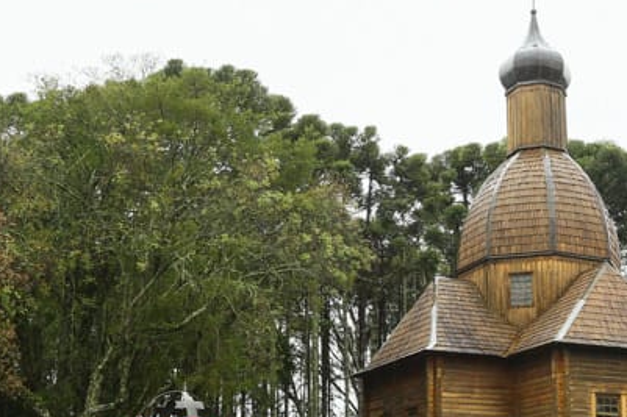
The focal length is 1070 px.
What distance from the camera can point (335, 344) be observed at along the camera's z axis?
4813 cm

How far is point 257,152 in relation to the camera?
33.9 meters

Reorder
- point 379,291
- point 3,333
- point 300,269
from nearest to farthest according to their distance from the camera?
1. point 3,333
2. point 300,269
3. point 379,291

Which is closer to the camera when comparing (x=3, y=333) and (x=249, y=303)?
(x=3, y=333)

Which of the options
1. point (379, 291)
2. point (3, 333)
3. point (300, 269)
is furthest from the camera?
point (379, 291)

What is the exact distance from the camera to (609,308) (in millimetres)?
30833

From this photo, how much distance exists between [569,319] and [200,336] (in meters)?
11.8

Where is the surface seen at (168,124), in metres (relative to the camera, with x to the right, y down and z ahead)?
(-4.17, -2.40, 31.63)

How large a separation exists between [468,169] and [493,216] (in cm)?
1483

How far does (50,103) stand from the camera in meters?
33.3

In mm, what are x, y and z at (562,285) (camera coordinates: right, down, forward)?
(7844, 2408, 33131)

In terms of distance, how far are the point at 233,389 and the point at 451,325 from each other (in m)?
7.64

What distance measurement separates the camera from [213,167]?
105 ft

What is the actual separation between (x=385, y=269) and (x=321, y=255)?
15.3 m

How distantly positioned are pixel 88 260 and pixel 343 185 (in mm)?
10798

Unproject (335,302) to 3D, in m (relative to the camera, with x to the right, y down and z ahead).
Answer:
(0.96, 4.06, 45.93)

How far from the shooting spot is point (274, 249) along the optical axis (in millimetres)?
31760

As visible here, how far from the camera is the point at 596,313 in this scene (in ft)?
100

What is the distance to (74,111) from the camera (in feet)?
107

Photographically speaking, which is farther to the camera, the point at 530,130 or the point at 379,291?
the point at 379,291

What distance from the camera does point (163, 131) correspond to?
31703 mm

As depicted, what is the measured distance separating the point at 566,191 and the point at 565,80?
14.3ft
